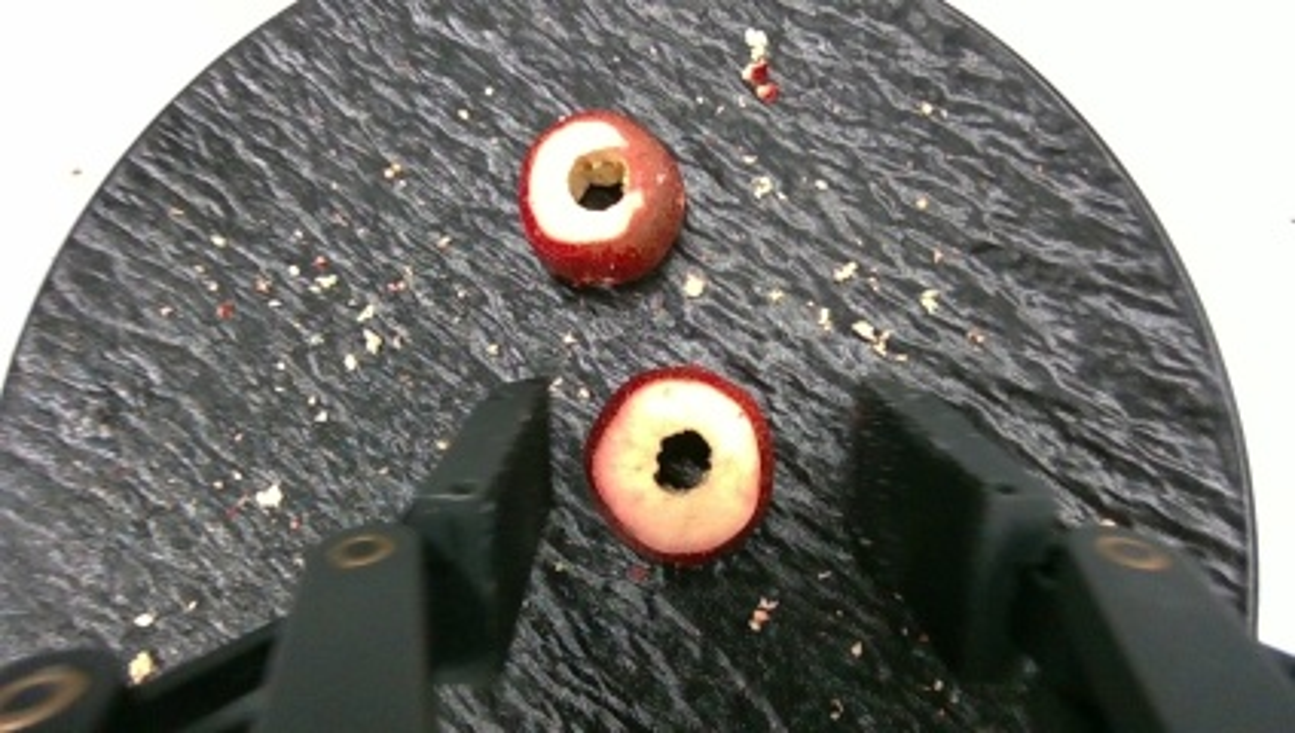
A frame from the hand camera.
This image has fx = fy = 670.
> Is the cored slice's width under 48 mm? True or false?
True
> What's the depth to the cored slice? Measure in mm. Number only.
105
> Looking at this photo, what's the depth of the plate? Measure in mm. Number only.
110
